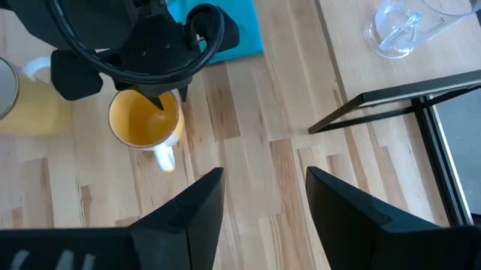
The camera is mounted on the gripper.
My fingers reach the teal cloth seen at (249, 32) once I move four millimetres to the left, seventy-four millimetres up and three hundred sixty-four millimetres forward.
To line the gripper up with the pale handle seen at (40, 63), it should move two hundred seventy-two millimetres to the left and thirty-three millimetres up.
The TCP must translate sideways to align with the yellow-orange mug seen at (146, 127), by one hundred sixty-seven millimetres to the left.
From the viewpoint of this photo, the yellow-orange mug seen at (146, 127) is three hundred eighty-two millimetres away.
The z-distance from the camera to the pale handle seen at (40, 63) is three hundred eight millimetres.
